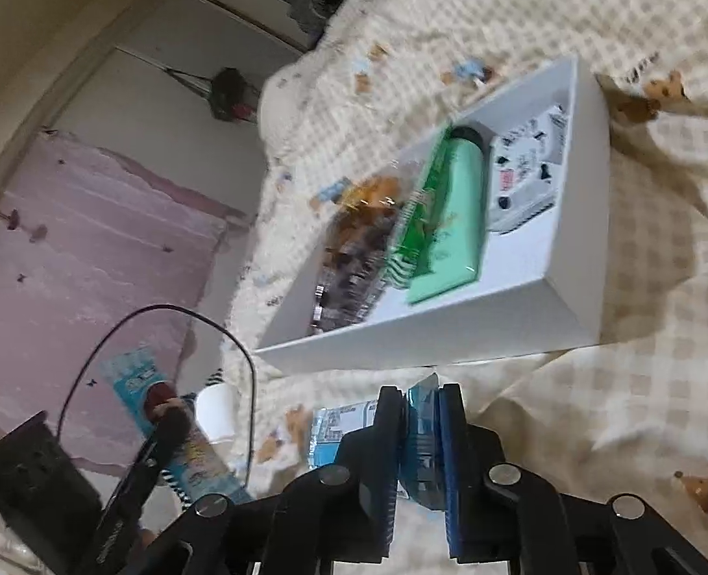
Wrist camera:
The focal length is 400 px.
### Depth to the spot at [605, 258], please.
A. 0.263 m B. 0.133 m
B. 0.133 m

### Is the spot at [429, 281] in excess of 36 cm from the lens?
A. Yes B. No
B. No

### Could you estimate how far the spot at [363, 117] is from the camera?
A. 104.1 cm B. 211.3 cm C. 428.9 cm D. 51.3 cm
D. 51.3 cm

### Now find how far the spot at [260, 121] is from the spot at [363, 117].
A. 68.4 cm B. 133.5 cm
A. 68.4 cm

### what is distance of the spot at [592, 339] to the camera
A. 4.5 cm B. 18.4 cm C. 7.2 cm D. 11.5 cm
D. 11.5 cm

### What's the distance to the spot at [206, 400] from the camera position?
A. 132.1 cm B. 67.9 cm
B. 67.9 cm

